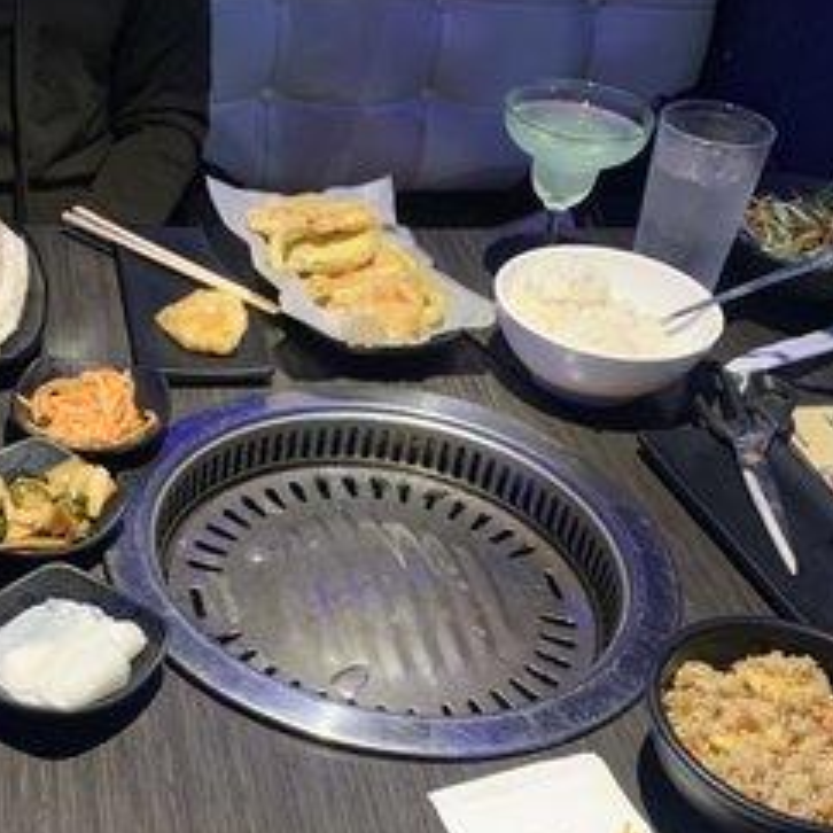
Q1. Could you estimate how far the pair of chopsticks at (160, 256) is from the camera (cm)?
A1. 117.3

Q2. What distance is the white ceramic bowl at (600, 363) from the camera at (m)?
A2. 1.037

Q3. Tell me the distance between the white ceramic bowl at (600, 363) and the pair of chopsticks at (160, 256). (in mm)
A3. 321

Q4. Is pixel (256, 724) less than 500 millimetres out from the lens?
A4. nope

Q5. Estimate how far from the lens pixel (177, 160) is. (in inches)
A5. 57.7

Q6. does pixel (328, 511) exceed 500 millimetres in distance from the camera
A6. yep

